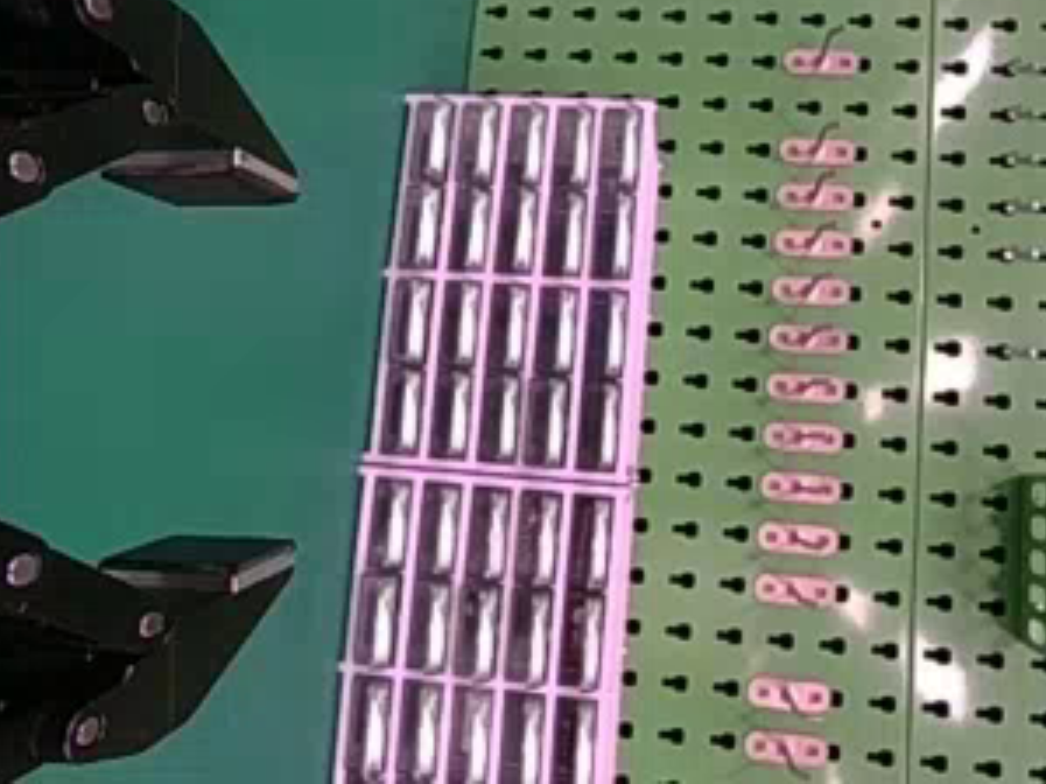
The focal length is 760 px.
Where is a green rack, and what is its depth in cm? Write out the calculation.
Pixel: (1030, 561)
Edges: (1028, 477), (1028, 645)
Size in pixels = 645 - 477 = 168 px
Physical size ≈ 15.2 cm
Distance from the camera = focal length * physical size / size in pixels = 760 * 15.2 / 168 = 68.8 cm
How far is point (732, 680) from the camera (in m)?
0.73
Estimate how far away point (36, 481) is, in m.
0.32
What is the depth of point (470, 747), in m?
0.60
